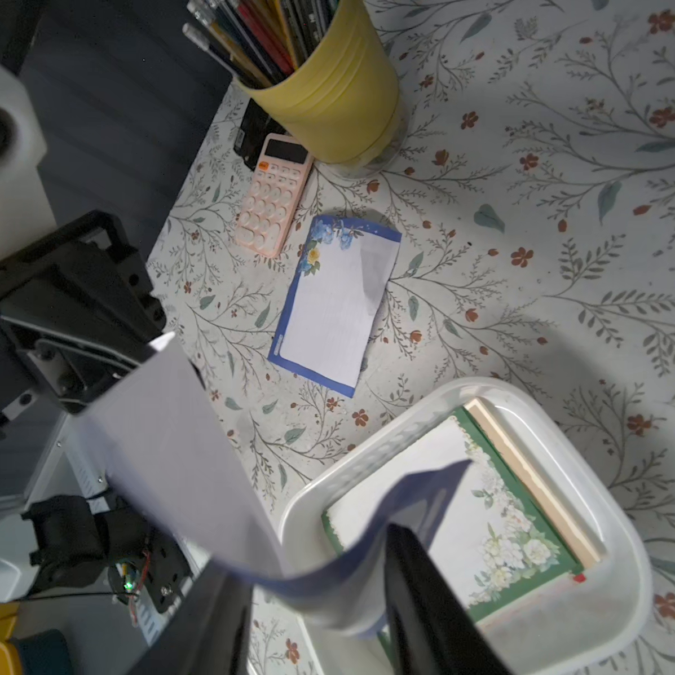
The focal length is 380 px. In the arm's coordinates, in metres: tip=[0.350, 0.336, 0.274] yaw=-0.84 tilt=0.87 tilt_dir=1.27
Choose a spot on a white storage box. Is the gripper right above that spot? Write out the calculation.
White storage box: at (571, 626)
Where the gripper would land: (326, 548)
Gap right in the picture ≈ 0.045 m
Gap up in the picture ≈ -0.086 m
Picture right, in the arm's axes = (cos(yaw), sin(yaw)) = (cos(-0.84), sin(-0.84)) = (0.667, -0.745)
Picture up, in the arm's axes = (-sin(yaw), cos(yaw)) = (0.745, 0.667)
Move = gap right · picture right + gap up · picture up = 0.045 · (0.667, -0.745) + (-0.086) · (0.745, 0.667) = (-0.034, -0.091) m
New position = tip + move = (0.350, 0.336) + (-0.034, -0.091) = (0.316, 0.245) m
Distance to move = √((-0.034)² + (-0.091)²) = 0.097 m
Lined up (within 0.02 m)? 0.097 ≥ 0.02, so no
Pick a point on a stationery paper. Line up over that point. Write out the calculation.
Stationery paper: at (349, 250)
Where the gripper would land: (326, 548)
Gap right in the picture ≈ -0.116 m (measured in the arm's xy plane; from this camera angle, the point appears right of the landing spot)
Gap up in the picture ≈ 0.203 m
Picture right, in the arm's axes = (cos(yaw), sin(yaw)) = (cos(-0.84), sin(-0.84)) = (0.667, -0.745)
Picture up, in the arm's axes = (-sin(yaw), cos(yaw)) = (0.745, 0.667)
Move = gap right · picture right + gap up · picture up = -0.116 · (0.667, -0.745) + 0.203 · (0.745, 0.667) = (0.074, 0.222) m
New position = tip + move = (0.350, 0.336) + (0.074, 0.222) = (0.424, 0.558) m
Distance to move = √(0.074² + 0.222²) = 0.234 m
Lined up already (within 0.02 m)? 0.234 ≥ 0.02, so no
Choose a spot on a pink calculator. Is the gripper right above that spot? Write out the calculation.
Pink calculator: at (281, 172)
Where the gripper would land: (326, 548)
Gap right in the picture ≈ -0.209 m
Gap up in the picture ≈ 0.321 m
Picture right, in the arm's axes = (cos(yaw), sin(yaw)) = (cos(-0.84), sin(-0.84)) = (0.667, -0.745)
Picture up, in the arm's axes = (-sin(yaw), cos(yaw)) = (0.745, 0.667)
Move = gap right · picture right + gap up · picture up = -0.209 · (0.667, -0.745) + 0.321 · (0.745, 0.667) = (0.100, 0.370) m
New position = tip + move = (0.350, 0.336) + (0.100, 0.370) = (0.450, 0.706) m
Distance to move = √(0.100² + 0.370²) = 0.383 m
Lined up (within 0.02 m)? 0.383 ≥ 0.02, so no
